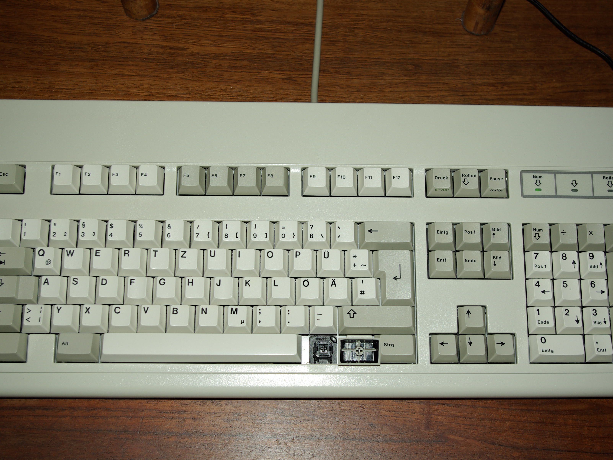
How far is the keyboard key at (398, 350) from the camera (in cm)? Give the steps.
Edges: (379, 348), (415, 348)
Actual size ≈ 2.4 cm
Size in the image = 415 − 379 = 36 px
Focal length ≈ 860 px
Distance from the camera = focal length × actual size ÷ size in the image = 860 × 2.4 ÷ 36 = 57.3 cm
